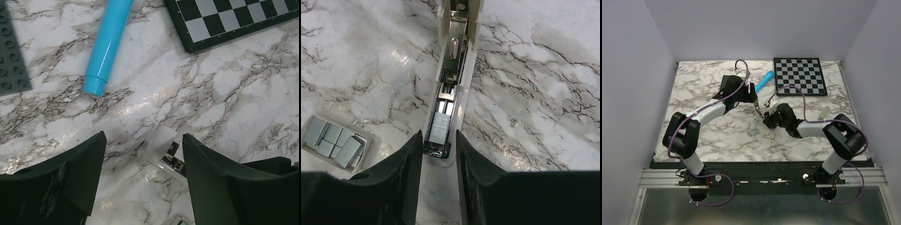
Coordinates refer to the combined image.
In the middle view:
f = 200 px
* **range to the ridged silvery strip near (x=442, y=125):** 14.8 cm
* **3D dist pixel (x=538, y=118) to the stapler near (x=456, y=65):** 8.2 cm
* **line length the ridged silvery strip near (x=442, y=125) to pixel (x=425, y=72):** 5.7 cm
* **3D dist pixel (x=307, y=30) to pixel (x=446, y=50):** 15.3 cm
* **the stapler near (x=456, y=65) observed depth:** 14.0 cm
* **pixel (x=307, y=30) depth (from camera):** 19.3 cm
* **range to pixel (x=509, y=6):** 18.1 cm
